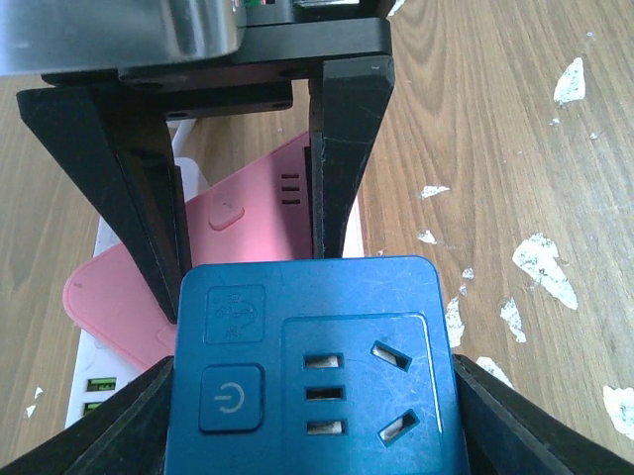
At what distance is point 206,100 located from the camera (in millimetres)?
140

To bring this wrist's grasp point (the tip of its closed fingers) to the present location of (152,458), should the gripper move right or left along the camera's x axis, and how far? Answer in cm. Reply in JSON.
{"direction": "left", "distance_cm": 3.3}

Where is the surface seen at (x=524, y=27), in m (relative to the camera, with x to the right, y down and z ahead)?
(0.114, -0.117, 0.210)

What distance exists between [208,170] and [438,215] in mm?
139

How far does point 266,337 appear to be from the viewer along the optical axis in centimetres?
8.2

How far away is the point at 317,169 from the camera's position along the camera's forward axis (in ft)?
0.369

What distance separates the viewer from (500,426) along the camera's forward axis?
0.220ft

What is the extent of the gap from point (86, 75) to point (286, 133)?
0.471 feet

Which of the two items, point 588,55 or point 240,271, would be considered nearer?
point 240,271

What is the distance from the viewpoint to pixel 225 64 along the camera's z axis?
0.314 ft

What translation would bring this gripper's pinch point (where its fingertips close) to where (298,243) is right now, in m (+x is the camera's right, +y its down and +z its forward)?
(-0.008, -0.033, 0.062)

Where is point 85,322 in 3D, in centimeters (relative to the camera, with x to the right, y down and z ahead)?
(-8.4, 3.0, 14.1)

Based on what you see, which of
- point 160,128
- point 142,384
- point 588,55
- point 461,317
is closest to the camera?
point 142,384

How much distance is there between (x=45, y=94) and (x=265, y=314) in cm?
7.4

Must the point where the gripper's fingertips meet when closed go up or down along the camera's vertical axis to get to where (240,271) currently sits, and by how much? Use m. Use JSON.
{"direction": "up", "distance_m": 0.027}

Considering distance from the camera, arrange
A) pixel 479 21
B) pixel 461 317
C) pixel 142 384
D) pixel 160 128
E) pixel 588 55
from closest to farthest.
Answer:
pixel 142 384 < pixel 160 128 < pixel 461 317 < pixel 588 55 < pixel 479 21

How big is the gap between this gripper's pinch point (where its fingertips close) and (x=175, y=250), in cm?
7.2

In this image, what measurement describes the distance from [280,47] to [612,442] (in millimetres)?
172

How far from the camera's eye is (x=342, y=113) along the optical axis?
10.2 centimetres

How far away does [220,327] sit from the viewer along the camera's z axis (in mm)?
84

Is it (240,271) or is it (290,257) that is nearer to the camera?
(240,271)

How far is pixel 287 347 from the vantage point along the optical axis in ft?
0.267

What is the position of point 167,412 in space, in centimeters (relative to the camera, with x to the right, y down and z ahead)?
(-3.1, 3.6, 8.1)

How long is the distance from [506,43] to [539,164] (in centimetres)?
7.8

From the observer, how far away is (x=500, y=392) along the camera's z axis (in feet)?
0.234

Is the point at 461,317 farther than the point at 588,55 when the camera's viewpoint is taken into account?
No
